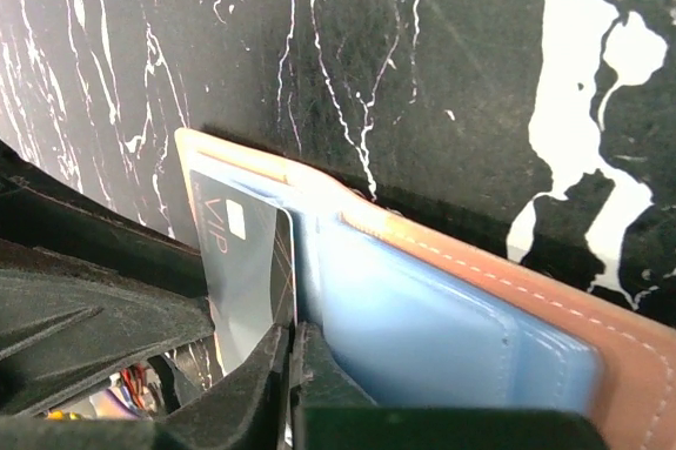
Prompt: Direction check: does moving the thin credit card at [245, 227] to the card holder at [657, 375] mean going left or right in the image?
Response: Right.

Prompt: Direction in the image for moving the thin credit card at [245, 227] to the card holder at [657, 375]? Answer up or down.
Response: Down.

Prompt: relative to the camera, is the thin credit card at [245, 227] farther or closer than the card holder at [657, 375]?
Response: Farther.

